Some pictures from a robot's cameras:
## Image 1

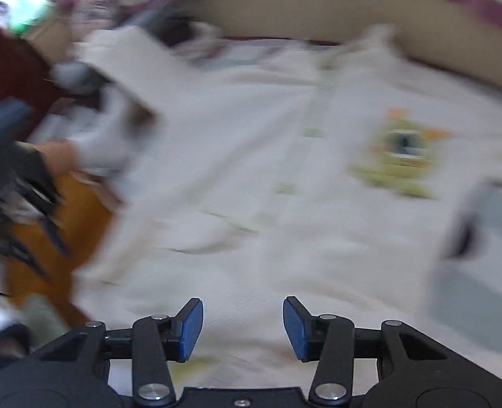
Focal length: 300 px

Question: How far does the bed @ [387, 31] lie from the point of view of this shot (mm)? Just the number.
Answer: 428

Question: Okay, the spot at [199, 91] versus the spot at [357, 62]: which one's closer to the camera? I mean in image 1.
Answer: spot at [357, 62]

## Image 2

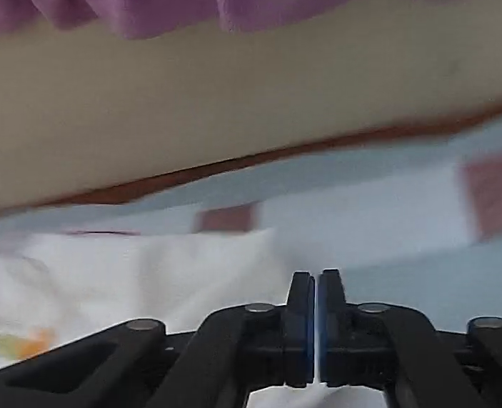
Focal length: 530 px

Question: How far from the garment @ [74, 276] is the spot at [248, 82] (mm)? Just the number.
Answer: 175

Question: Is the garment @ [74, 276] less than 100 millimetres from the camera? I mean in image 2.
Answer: No.

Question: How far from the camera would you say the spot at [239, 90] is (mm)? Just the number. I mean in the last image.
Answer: 359

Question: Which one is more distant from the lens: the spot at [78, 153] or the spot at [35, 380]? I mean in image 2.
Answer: spot at [78, 153]

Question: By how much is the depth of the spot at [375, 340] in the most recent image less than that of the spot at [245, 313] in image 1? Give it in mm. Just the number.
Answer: 188

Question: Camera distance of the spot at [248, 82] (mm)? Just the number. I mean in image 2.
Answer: 354

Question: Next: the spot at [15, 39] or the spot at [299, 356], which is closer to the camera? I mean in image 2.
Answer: spot at [299, 356]

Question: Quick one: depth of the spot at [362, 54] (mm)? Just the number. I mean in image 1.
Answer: 446

